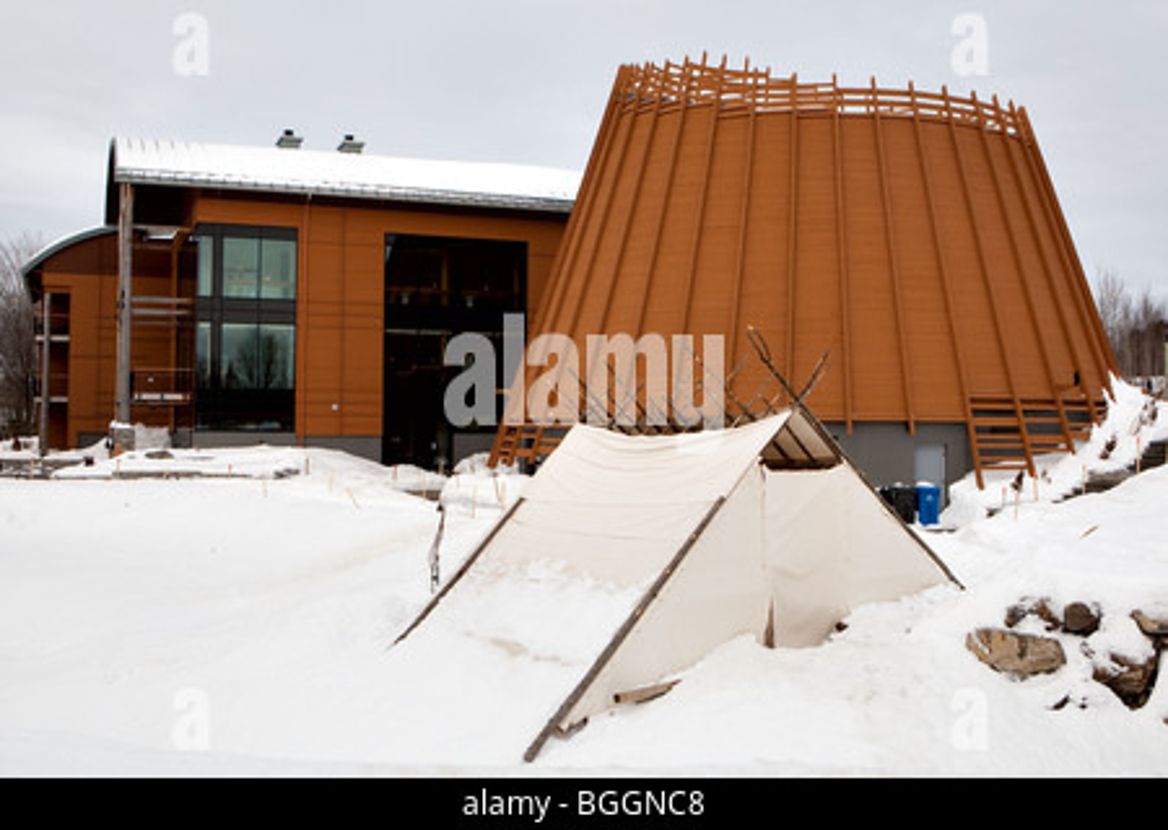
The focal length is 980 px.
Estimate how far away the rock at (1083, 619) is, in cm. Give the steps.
Endpoints: (1061, 618), (1102, 618)
Real span: about 31.0 cm
Apparent span = 1102 - 1061 = 41 px
Depth = focal length * real span / apparent span = 980 * 31.0 / 41 = 741.0 cm
